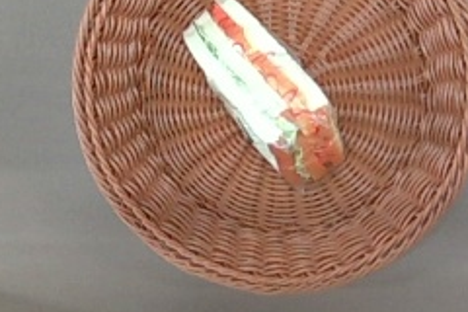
The sandwich lies at roughly 48.4 centimeters from the camera.
Width-wise, the sandwich comes in at 5.5 centimeters.
